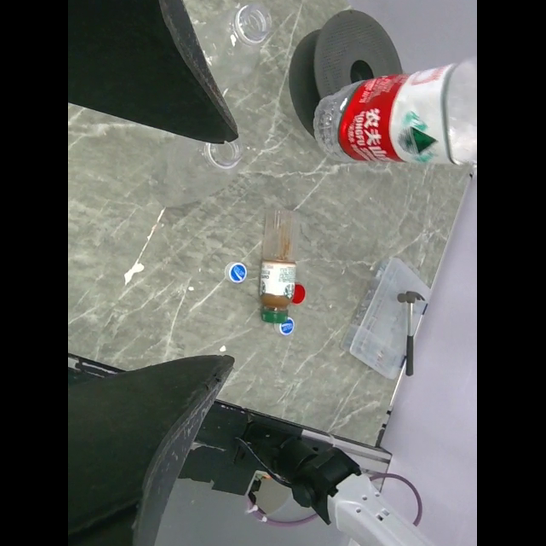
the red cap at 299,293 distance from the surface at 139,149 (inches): 12.9
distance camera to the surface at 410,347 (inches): 28.6
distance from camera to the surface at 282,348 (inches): 24.4
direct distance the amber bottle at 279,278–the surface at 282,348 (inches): 5.5
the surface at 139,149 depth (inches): 18.4
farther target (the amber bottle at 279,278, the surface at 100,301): amber bottle at 279,278
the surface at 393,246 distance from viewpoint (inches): 29.5
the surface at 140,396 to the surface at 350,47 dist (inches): 24.2
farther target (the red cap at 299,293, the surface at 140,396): red cap at 299,293
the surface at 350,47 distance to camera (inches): 22.0
